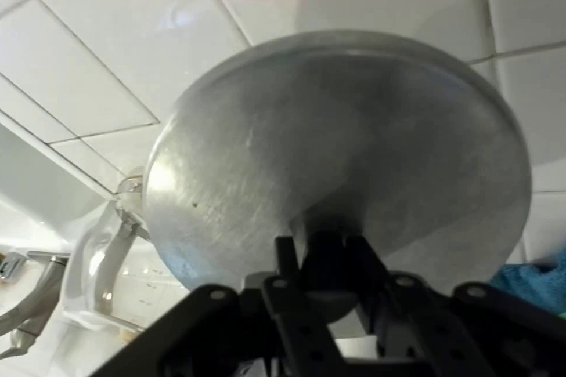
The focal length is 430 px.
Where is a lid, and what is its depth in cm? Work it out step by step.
Position in the image: (243, 145)
Opposite edges: (149, 158), (529, 162)
Apparent span = √((529 − 149)² + (162 − 158)²) = 380 px
True span ≈ 13.5 cm
Depth = focal length × true span / apparent span = 430 × 13.5 / 380 = 15.3 cm
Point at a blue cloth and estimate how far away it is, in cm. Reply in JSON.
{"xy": [562, 272], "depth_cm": 29.7}
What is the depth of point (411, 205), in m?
0.158
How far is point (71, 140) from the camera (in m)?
0.407
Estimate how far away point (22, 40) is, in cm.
29.2
